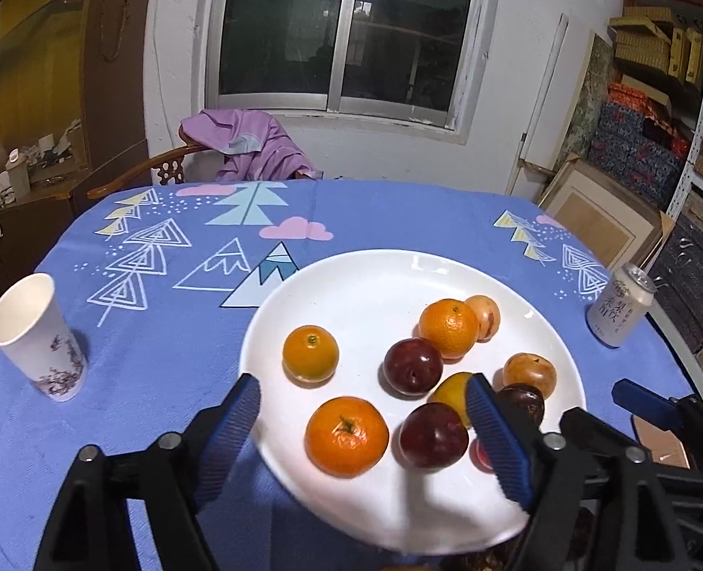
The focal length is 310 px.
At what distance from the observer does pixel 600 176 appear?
976 millimetres

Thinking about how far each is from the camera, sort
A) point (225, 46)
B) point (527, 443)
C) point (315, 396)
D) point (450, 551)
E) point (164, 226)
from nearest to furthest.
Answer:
1. point (527, 443)
2. point (450, 551)
3. point (315, 396)
4. point (164, 226)
5. point (225, 46)

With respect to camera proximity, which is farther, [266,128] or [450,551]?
[266,128]

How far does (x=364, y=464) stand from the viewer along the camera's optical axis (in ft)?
0.47

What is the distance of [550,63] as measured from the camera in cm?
91.3

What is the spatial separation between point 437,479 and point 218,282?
253mm

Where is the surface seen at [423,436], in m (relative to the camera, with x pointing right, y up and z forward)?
(0.037, -0.078, 0.146)

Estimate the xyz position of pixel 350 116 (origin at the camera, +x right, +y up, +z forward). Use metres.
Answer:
(-0.009, 0.699, 1.164)

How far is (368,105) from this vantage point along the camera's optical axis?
1.20 meters

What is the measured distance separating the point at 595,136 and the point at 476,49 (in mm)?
730

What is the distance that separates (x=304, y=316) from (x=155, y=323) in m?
0.14

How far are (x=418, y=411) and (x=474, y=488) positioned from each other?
7.2 cm

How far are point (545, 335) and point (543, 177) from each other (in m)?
1.44

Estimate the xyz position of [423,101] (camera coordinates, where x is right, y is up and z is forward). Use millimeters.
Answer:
(317, 835, 1214)

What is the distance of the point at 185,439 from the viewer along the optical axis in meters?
0.07

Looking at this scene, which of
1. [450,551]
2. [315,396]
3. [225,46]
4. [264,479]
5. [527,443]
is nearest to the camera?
[527,443]

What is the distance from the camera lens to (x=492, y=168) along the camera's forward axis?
51.17 inches

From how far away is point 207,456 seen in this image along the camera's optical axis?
0.07 m

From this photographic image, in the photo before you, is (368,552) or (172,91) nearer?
(368,552)

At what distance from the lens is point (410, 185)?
51.1 cm

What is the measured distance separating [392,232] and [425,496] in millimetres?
308

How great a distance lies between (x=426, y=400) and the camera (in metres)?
0.21
